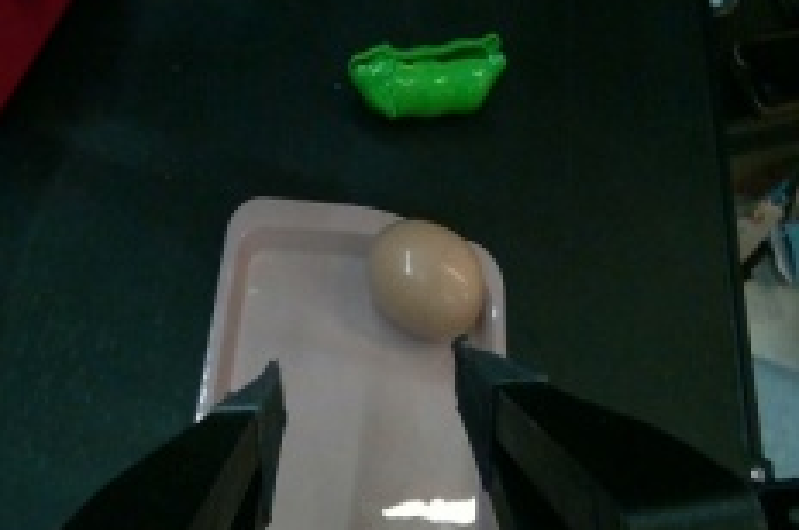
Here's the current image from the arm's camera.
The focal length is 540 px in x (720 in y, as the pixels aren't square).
For the green pea pod to reach the egg, which vertical direction in the image does it need to move?
A) up
B) down
B
width of the egg less than 12 cm?
A) Yes
B) No
A
